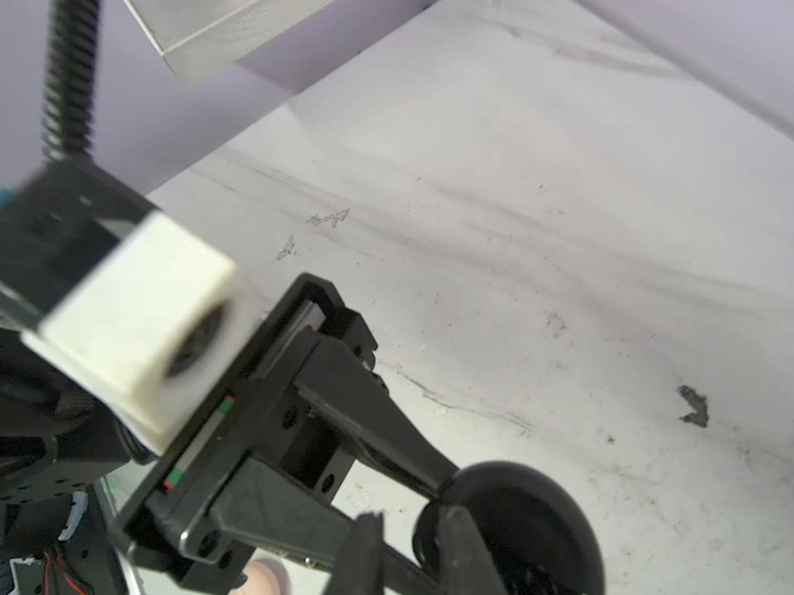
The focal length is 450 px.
[request] How far do the fingertips need to slide left or right to match up with the small dark scrap @ 698,402?
[reply] Right 234mm.
[request] Tool tip moves 100mm along its heading. Still short of the small dark scrap @ 698,402 afterwards? Answer yes or no.
[reply] Yes.
